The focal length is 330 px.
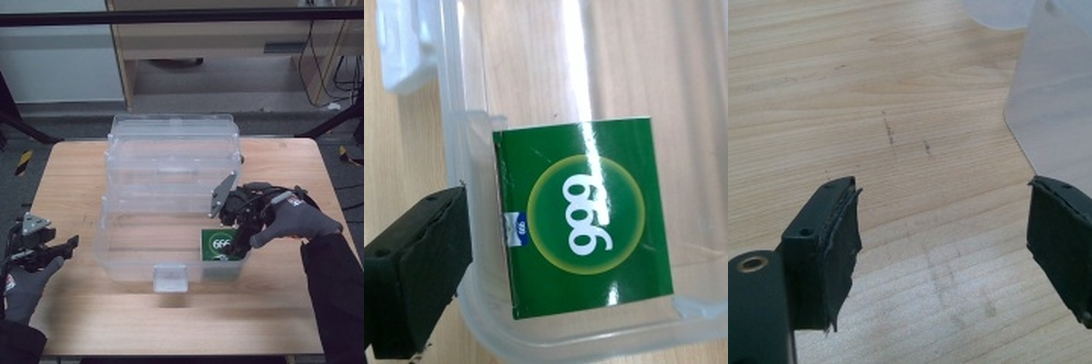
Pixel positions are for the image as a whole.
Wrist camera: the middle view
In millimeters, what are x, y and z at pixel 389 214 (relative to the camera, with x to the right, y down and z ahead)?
(-101, 21, 223)

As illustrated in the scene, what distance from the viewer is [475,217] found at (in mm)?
225

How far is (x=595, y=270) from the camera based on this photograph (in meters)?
0.148

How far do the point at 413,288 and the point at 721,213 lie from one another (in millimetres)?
226

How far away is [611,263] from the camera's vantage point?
0.487 ft

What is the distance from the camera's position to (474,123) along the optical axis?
0.230 metres

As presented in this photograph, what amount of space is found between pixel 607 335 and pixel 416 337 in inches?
7.21

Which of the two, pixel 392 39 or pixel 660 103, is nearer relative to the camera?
pixel 392 39

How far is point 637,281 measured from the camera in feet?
0.486

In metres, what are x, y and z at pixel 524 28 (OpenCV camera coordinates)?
(-0.015, -0.110, 0.237)

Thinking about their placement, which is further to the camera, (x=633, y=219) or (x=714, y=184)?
(x=714, y=184)

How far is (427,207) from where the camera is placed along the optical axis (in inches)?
3.39

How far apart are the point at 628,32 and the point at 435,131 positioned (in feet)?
0.511

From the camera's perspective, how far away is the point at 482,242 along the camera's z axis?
0.729ft

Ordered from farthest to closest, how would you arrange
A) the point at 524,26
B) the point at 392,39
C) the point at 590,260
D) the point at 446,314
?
1. the point at 524,26
2. the point at 446,314
3. the point at 392,39
4. the point at 590,260

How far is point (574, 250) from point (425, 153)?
131mm

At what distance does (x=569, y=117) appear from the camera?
0.765 ft
